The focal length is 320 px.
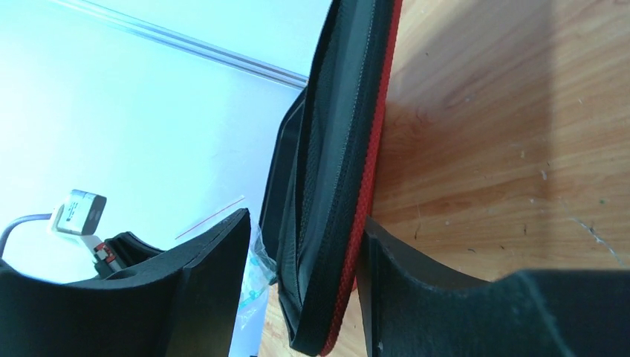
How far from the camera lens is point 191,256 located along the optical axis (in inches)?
3.50

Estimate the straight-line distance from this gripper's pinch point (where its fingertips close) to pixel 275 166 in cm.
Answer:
40.4

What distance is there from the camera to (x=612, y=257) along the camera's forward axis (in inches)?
5.65

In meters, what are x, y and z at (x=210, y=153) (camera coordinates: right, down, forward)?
(-0.255, -0.058, 0.803)

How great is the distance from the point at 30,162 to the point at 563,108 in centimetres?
89.5

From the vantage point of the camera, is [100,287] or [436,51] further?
[436,51]

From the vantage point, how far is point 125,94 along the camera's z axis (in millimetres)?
771

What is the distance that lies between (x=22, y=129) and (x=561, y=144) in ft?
3.032

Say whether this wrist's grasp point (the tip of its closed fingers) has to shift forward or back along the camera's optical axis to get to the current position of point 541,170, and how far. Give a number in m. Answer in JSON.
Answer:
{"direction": "forward", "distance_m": 0.036}

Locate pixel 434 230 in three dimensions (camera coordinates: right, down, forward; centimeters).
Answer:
(9.9, 4.3, 25.9)

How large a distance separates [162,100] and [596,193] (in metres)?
0.846

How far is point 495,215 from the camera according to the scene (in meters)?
0.207

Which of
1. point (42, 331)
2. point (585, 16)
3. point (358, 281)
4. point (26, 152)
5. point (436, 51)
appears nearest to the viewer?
point (42, 331)

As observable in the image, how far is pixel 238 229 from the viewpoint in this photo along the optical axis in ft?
0.406

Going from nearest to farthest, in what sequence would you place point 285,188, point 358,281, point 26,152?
point 358,281 → point 285,188 → point 26,152

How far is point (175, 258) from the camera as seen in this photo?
88mm

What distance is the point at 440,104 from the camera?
0.290 meters

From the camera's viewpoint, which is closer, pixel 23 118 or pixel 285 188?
pixel 285 188

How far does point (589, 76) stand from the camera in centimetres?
17.2

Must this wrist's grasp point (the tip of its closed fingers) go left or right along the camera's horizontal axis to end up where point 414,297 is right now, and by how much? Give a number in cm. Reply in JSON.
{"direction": "right", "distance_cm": 2.4}

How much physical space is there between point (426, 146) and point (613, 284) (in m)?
0.278

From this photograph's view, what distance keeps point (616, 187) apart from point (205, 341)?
18.7 cm

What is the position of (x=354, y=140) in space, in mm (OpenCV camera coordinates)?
(16, -13, 119)

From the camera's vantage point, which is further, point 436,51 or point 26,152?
point 26,152

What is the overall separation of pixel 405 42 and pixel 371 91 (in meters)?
0.315

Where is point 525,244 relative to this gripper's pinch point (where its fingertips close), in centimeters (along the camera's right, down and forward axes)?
(12.9, 1.9, 3.4)

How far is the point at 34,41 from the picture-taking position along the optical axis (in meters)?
0.731
